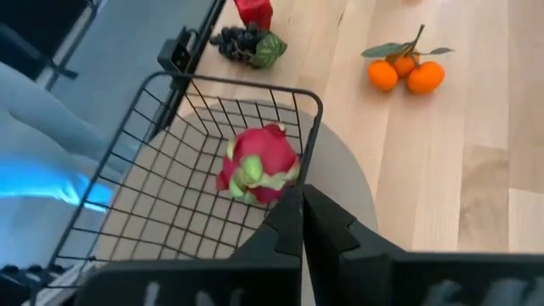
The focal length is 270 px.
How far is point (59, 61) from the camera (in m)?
1.987
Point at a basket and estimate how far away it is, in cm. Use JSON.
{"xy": [171, 219], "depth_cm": 38.6}
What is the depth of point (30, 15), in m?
1.768
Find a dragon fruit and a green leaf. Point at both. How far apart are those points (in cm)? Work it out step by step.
Dragon fruit: pixel (252, 173), depth ~ 23.4 cm
Green leaf: pixel (270, 46), depth ~ 40.2 cm
Gap across the image ~ 17.6 cm
Depth gap = 40.2 - 23.4 = 16.8 cm
Distance = sqrt(gap across the image**2 + depth gap**2) = sqrt(17.6**2 + 16.8**2) = 24.3 cm
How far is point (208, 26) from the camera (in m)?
0.526
